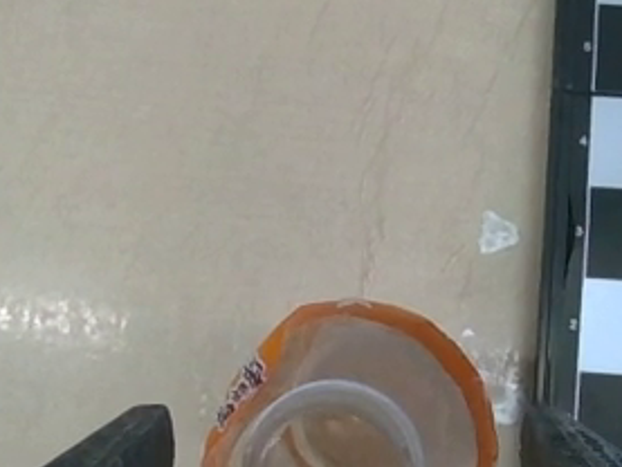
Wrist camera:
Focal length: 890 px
**Question:** Pixel (450, 313) — depth in centimeters? A rough figure will do.
**Answer:** 35

**Question:** At what distance from the camera does pixel (452, 115) appear in centimeters? A rough figure will do.
**Answer:** 37

**Question:** How far is pixel (214, 169) beyond pixel (483, 443) as seen from the camera in centimeters? A rough figure will do.
**Answer:** 19

**Question:** How far is pixel (578, 209) from me, looking through this camera in centimeters? A rough figure will do.
**Answer:** 34

**Question:** I'm checking: pixel (315, 391) further than 6.3 centimeters from the camera?
**Answer:** yes

**Question:** What's the z-distance of pixel (598, 135) from the camera in centimeters? A rough figure will do.
**Answer:** 34

**Question:** how far away is pixel (598, 135) from pixel (315, 391)
In centimeters, please. A rough figure will do.
**Answer:** 24

